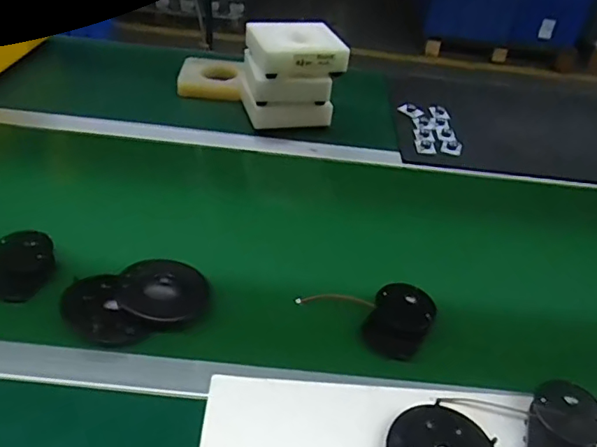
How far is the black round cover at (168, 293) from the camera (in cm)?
57.1
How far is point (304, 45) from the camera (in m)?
0.844
